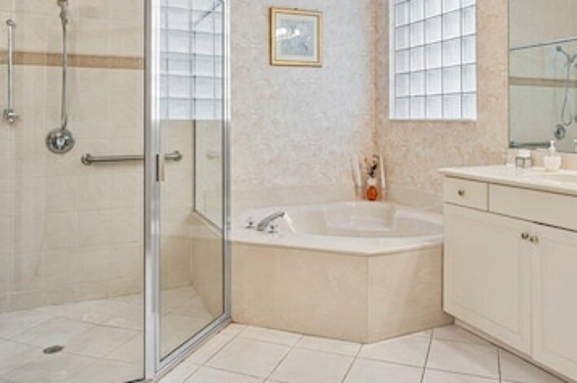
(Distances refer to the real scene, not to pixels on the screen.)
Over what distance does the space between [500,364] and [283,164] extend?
74.5 inches

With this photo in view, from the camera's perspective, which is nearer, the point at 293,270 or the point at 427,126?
the point at 293,270

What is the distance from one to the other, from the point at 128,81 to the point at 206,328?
1333mm

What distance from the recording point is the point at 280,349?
245 cm

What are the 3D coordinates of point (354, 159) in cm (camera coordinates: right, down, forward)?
(53, -26, 369)

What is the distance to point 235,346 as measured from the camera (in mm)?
2496

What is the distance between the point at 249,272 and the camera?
268cm

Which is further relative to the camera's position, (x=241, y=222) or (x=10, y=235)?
(x=241, y=222)

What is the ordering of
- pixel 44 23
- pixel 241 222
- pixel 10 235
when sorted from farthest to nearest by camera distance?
pixel 241 222, pixel 44 23, pixel 10 235

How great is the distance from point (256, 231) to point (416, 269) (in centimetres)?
92

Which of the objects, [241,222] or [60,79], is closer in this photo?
[60,79]

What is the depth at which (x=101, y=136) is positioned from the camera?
259 centimetres

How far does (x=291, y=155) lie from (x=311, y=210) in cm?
44

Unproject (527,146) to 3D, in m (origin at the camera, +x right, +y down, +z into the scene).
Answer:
(1.32, -0.25, 2.49)

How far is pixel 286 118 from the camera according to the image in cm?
343

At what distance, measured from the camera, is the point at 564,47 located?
7.27 ft

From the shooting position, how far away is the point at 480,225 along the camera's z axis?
88.6 inches

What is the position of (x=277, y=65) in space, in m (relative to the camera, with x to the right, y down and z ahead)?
(-0.08, -0.92, 3.35)

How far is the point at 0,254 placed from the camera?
2036mm

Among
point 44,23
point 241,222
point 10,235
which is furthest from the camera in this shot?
point 241,222

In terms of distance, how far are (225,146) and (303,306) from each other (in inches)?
39.6

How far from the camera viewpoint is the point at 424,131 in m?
3.21

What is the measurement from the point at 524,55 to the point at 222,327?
2209 millimetres
